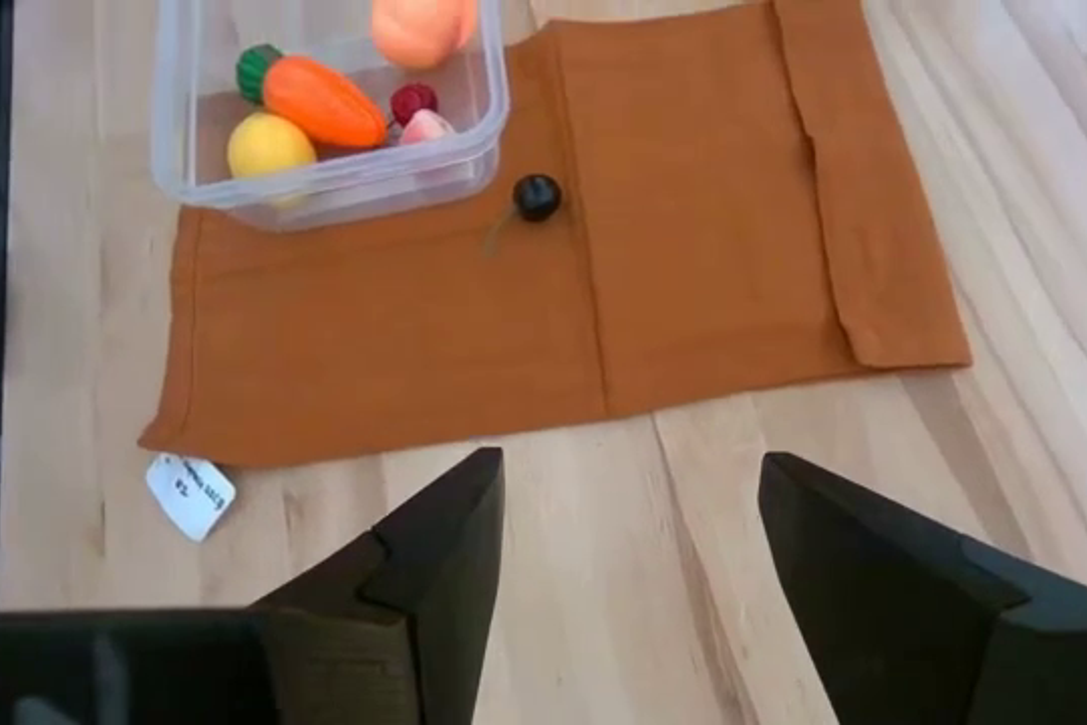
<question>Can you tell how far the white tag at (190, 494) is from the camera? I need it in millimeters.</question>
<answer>Maybe 314 millimeters.</answer>
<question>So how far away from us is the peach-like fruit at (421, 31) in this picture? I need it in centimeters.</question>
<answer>About 35.1 centimeters from the camera.</answer>
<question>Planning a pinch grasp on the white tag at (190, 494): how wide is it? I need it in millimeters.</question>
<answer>Maybe 34 millimeters.</answer>
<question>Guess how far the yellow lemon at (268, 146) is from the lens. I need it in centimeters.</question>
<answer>32.5 centimeters.</answer>
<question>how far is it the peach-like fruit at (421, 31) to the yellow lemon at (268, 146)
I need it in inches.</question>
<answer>Around 4.1 inches, point to point.</answer>
